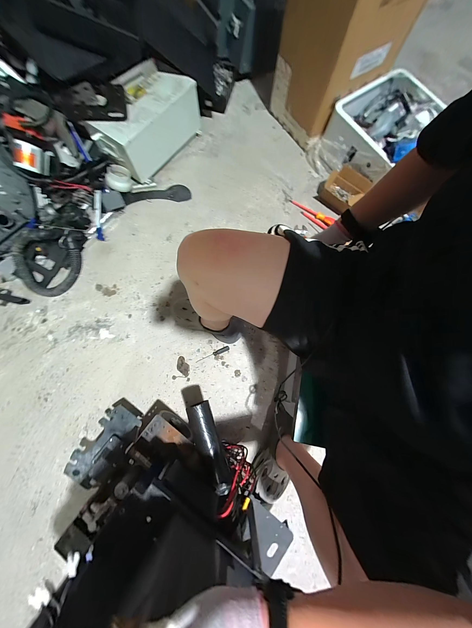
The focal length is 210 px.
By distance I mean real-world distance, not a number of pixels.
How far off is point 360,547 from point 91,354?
3.085 ft

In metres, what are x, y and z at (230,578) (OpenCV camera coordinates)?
(-0.007, 0.436, 0.351)

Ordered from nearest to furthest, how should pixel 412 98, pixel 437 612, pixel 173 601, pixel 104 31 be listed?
1. pixel 437 612
2. pixel 173 601
3. pixel 104 31
4. pixel 412 98

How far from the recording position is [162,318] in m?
0.89

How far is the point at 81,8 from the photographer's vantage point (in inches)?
26.21

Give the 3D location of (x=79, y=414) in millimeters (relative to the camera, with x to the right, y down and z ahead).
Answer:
(-577, 374, 798)

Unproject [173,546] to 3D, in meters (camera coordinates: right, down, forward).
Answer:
(-0.118, 0.444, 0.408)

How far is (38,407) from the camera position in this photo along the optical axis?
2.618 feet

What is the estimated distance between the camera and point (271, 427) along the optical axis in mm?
783

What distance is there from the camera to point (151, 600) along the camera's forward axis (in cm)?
34.4

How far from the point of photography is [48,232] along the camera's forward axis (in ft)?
2.73

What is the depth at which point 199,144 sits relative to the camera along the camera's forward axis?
3.273ft

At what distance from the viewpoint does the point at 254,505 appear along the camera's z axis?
2.011ft

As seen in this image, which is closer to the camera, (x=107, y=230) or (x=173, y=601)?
(x=173, y=601)

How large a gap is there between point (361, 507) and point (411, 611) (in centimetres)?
15.9

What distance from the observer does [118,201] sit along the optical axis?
925 millimetres

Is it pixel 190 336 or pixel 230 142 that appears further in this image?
pixel 230 142

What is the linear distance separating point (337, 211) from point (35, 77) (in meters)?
1.20

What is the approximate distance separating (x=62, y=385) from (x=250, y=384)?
0.71 meters

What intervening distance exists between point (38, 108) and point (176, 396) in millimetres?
1139

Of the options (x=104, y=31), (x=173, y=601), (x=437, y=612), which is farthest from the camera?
(x=104, y=31)

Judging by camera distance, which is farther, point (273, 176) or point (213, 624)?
point (273, 176)

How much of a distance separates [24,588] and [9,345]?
79.9cm
